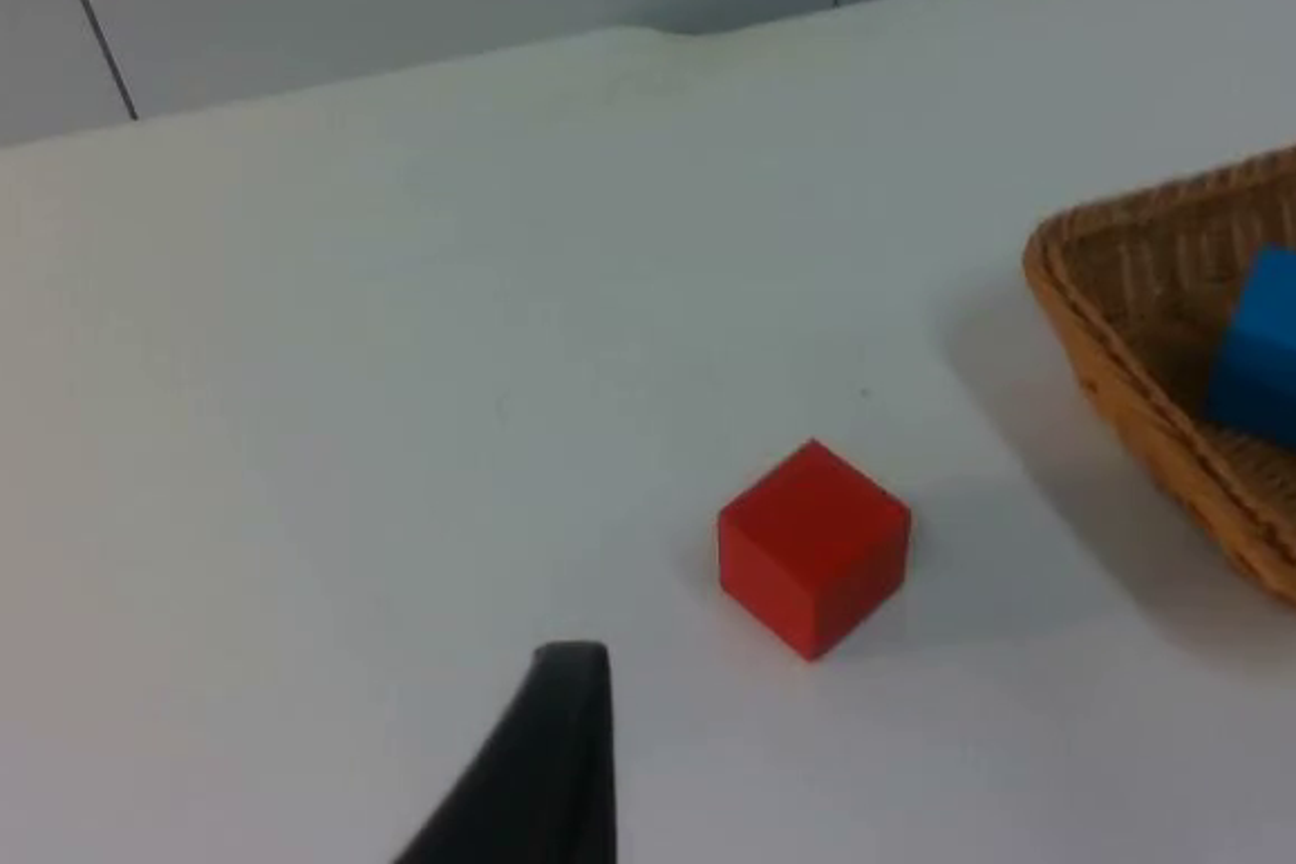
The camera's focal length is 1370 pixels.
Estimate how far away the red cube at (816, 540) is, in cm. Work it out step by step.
Real size ≈ 6.4 cm
Edges: (753, 614), (870, 478)
Size in pixels = √((870 - 753)² + (614 - 478)²) = 179 px
Distance from the camera = focal length × real size / size in pixels = 1370 × 6.4 / 179 = 49.0 cm
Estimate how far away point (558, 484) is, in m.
0.550
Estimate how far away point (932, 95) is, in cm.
71.4
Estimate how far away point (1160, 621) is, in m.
0.492
